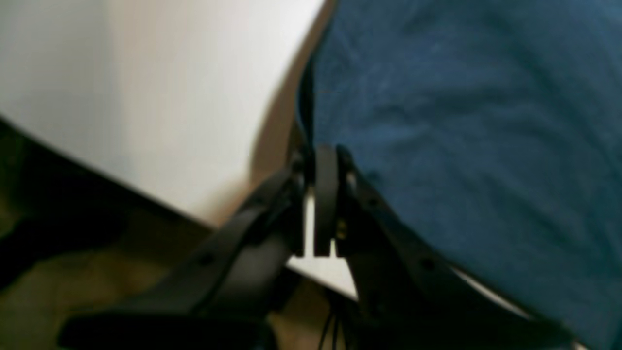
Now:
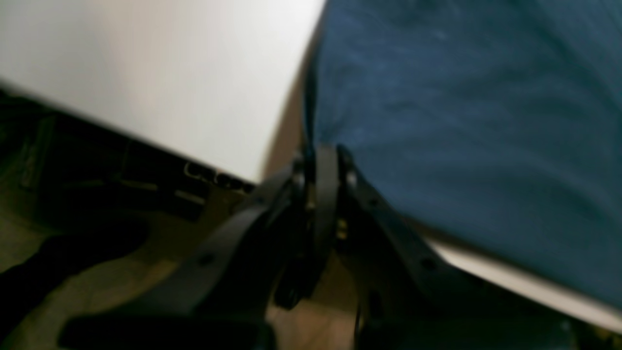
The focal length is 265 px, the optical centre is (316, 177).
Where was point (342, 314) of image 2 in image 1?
[308, 333]
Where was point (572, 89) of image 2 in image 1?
[533, 178]
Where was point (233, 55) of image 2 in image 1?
[215, 118]
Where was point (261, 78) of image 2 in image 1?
[239, 141]
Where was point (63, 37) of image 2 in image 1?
[51, 86]
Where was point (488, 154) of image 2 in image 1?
[448, 230]
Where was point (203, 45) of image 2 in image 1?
[187, 107]
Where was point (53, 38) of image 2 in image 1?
[41, 86]
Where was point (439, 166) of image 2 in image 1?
hidden
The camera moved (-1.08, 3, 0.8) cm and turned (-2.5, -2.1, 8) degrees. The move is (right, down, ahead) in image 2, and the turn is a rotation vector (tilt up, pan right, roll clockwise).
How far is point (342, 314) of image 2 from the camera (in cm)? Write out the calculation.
Same point in image 1: (308, 333)
Lens distortion: small
With the camera's turn undone = (308, 333) rotated by (2.5, 2.1, -8) degrees = (338, 317)
Shift in x = 338 - 342 = -4 px, too small to triangulate
Depth: about 98.8 cm
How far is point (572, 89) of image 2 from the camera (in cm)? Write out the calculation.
Same point in image 1: (533, 178)
Lens distortion: small
With the camera's turn undone = (533, 178) rotated by (2.5, 2.1, -8) degrees = (548, 134)
Shift in y = 134 - 89 = 45 px
Pixels from centre = 134 - 177 = -43 px
Depth = (focal length * move down - pixels from centre * move ahead) / shift = (265 * 3 - (-43) * 0.8) / 45 = (795 - (-34.4)) / 45 = 829.4 / 45 = 18.4 cm
